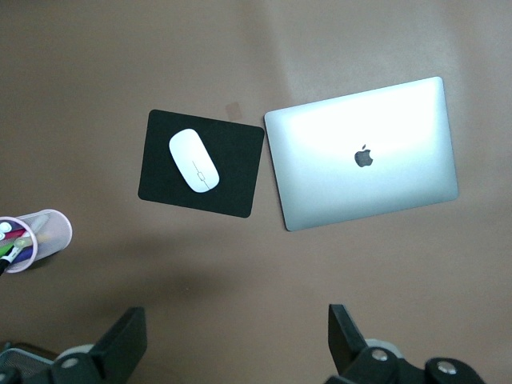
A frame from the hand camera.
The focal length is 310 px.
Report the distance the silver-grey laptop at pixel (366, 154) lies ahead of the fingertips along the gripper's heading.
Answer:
about 37.5 cm
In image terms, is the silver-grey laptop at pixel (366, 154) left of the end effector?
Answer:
no
